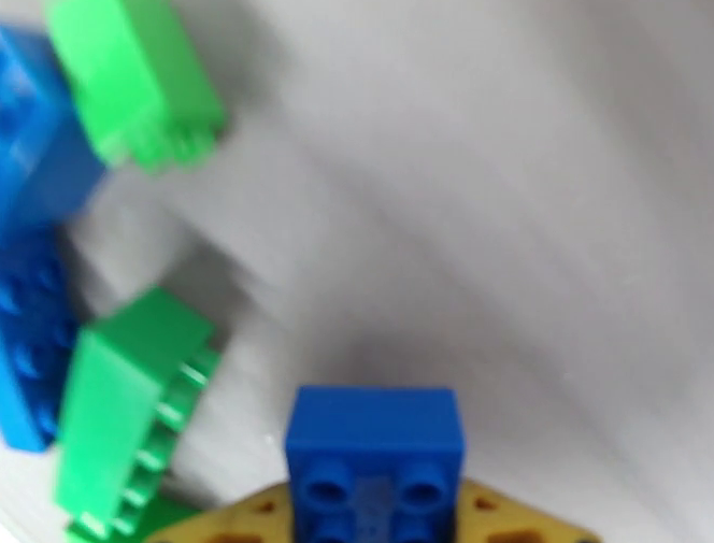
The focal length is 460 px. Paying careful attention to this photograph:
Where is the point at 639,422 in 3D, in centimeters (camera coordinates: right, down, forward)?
(8.3, 4.4, 10.7)

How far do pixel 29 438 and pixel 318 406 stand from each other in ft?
0.250

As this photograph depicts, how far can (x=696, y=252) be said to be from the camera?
0.094m

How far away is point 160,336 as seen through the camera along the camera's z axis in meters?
0.087

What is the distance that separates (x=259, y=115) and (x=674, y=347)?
0.406 feet

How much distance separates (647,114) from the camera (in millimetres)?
86

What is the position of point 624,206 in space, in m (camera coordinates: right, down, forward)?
(0.063, -0.016, 0.092)

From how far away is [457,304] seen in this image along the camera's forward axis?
3.95 inches

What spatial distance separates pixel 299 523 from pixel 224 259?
5.9cm

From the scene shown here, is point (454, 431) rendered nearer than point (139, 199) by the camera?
Yes

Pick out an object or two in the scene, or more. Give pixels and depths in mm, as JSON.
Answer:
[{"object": "blue brick", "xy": [373, 451], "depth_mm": 69}]

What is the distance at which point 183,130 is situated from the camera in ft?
0.241

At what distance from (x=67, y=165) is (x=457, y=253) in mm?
85

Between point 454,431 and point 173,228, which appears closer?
point 454,431

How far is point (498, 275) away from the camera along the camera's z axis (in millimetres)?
98

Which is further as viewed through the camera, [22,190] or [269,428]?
[269,428]

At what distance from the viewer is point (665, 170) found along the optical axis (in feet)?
0.293

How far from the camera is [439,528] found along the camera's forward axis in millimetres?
73
